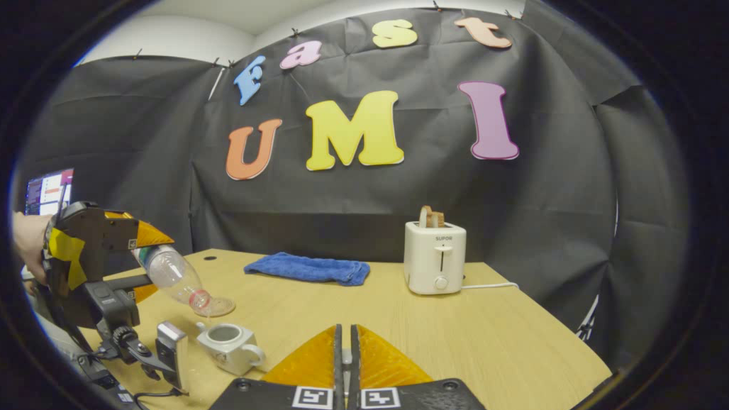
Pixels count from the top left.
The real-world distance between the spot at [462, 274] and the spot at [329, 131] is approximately 0.672 meters.
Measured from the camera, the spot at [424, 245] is 0.439 meters away.
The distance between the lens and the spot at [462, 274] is 0.436 meters.
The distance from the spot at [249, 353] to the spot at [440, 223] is 0.475 meters.
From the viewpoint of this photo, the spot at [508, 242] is 0.565 meters away.
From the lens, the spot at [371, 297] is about 0.444 meters away.
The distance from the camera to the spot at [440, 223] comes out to 0.512 meters.
